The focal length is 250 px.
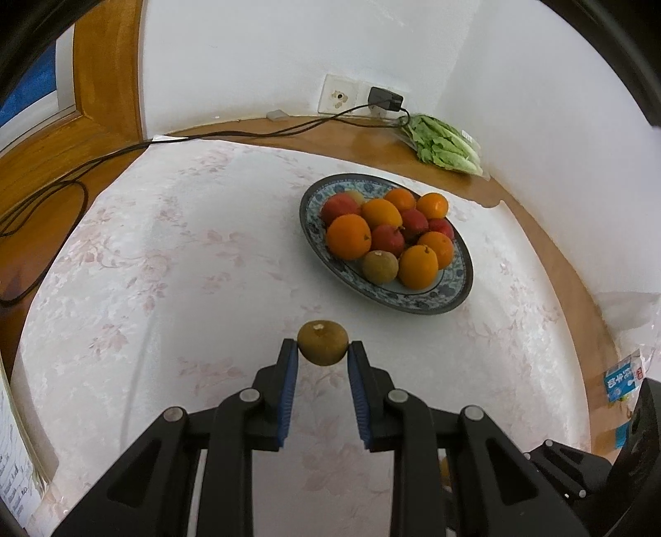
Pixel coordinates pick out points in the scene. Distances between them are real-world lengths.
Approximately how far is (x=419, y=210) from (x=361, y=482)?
243 millimetres

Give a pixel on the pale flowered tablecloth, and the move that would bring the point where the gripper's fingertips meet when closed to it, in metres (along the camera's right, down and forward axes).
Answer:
(186, 256), offset (-0.101, -0.054, 0.043)

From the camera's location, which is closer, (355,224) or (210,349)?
(210,349)

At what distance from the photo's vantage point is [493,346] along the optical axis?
0.631ft

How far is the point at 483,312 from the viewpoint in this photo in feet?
0.697

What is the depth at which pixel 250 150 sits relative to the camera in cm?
29.3

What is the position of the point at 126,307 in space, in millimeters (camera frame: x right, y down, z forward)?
(-133, 17, 137)

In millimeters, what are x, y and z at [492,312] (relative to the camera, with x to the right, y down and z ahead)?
(178, 31, 216)

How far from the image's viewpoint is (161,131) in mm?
289

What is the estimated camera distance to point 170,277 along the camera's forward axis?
16.0cm

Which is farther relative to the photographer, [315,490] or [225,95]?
[225,95]

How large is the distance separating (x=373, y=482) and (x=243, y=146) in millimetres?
379

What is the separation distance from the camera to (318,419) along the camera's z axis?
131 millimetres

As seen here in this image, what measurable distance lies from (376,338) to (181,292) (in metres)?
0.140

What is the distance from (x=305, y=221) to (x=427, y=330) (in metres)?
0.130

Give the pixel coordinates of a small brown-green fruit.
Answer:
(322, 342)

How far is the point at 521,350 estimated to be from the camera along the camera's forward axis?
0.648 feet

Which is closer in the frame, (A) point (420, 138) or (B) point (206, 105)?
(B) point (206, 105)

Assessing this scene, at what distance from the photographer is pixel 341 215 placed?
0.649 feet

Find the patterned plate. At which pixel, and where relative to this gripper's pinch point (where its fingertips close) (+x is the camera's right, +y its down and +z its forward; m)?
[450,298], offset (0.111, -0.021, 0.063)
